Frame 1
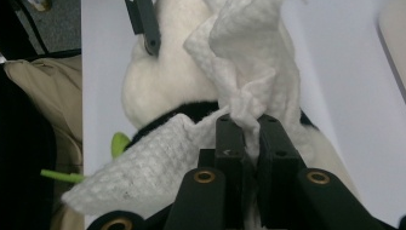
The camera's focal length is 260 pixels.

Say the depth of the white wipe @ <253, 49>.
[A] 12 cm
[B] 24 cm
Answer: A
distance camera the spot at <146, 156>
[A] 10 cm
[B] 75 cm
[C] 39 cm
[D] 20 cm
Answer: A
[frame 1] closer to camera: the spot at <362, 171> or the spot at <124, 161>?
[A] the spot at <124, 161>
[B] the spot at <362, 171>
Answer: A
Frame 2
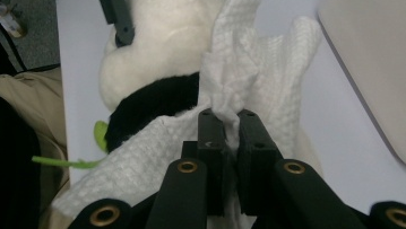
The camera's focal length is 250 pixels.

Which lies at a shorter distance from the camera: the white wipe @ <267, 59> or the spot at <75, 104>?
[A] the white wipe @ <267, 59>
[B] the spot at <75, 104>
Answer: A
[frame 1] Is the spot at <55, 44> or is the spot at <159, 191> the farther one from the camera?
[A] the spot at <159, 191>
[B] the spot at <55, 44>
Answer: B
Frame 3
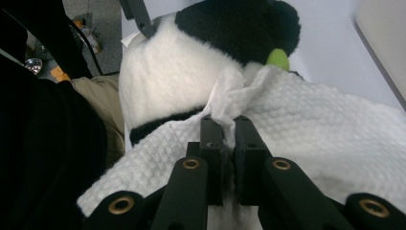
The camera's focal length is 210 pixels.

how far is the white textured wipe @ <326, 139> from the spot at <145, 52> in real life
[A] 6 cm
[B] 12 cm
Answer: B
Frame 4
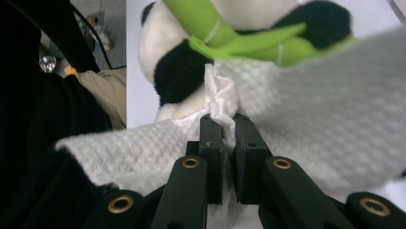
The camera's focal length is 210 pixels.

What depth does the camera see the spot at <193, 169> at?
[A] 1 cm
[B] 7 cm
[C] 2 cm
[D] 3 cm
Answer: B
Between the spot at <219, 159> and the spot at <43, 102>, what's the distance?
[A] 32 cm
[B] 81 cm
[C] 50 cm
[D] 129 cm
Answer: A
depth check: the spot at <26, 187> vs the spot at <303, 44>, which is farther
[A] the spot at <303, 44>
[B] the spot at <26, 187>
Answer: B
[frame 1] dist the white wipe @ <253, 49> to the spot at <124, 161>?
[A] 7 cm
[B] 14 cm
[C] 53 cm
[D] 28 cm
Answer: A
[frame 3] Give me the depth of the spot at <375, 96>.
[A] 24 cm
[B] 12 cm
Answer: A
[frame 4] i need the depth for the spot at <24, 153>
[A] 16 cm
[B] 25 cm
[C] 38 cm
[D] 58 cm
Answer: B
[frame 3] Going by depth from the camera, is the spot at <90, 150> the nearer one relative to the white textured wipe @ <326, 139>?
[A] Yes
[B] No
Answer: B
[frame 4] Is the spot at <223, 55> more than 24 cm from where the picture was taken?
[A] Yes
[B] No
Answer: B
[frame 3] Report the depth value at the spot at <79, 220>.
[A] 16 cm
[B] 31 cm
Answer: B
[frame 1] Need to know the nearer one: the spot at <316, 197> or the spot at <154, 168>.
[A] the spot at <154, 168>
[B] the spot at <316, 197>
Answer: B
